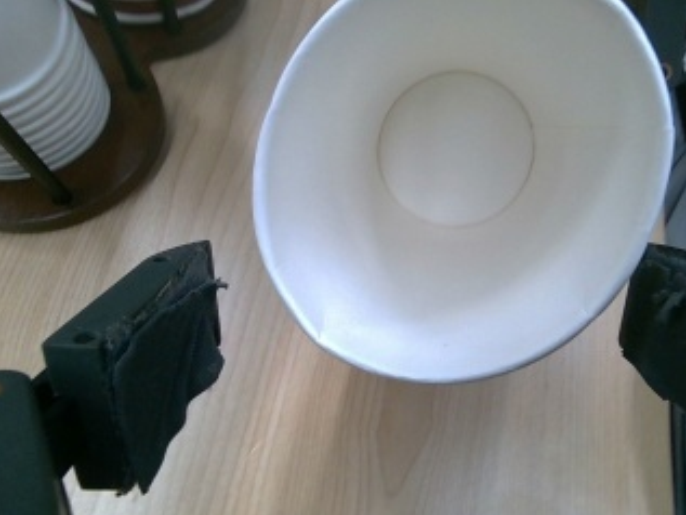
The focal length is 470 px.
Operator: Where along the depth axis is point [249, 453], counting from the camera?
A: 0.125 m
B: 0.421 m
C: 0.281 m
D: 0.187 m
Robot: D
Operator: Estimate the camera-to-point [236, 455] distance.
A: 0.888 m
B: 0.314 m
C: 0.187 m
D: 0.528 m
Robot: C
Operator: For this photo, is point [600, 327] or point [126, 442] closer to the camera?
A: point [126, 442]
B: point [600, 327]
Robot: A
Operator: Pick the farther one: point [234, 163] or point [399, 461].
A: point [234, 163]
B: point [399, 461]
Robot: A
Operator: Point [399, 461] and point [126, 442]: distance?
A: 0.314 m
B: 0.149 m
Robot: B
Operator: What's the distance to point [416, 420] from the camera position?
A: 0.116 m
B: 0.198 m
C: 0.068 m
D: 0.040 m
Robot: B
